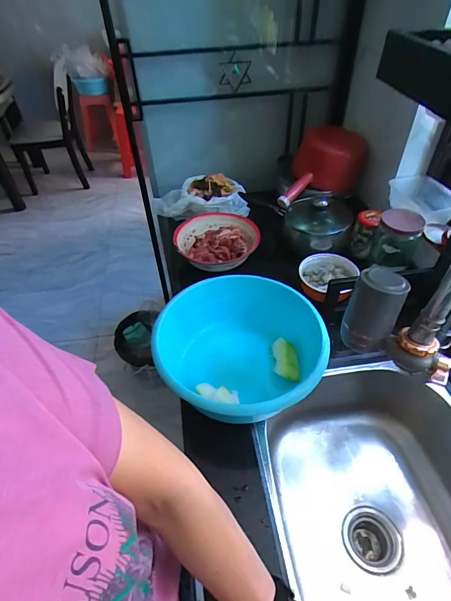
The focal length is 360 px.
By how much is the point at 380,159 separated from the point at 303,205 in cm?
23.1

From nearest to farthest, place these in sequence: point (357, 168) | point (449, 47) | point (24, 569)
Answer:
point (24, 569)
point (449, 47)
point (357, 168)

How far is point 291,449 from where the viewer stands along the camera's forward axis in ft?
2.691

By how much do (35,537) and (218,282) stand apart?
610 mm

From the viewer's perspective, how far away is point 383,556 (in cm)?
71.1

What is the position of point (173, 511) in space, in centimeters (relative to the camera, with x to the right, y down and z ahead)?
(-4.7, 18.9, 32.1)

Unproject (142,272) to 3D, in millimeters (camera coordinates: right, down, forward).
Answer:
(-481, -162, 2066)

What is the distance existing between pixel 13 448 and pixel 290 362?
22.59 inches

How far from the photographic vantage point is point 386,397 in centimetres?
79.3

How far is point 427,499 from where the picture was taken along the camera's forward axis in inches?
29.23

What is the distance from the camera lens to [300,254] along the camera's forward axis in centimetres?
99.7

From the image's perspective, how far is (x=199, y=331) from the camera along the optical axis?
30.20 inches

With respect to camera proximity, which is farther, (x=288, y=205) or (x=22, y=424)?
(x=288, y=205)

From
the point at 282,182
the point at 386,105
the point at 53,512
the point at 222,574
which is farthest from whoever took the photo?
the point at 282,182

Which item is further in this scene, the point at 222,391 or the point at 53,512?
the point at 222,391

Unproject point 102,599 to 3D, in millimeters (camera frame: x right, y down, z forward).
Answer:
(-71, 173, 208)

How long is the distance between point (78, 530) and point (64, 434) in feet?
0.185

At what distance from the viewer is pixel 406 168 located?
0.904m

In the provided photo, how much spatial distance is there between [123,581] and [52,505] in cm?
7.2

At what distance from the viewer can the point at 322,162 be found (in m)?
1.027

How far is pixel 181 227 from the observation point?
103.6 cm

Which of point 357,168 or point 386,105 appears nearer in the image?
point 386,105

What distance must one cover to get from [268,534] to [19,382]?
495mm
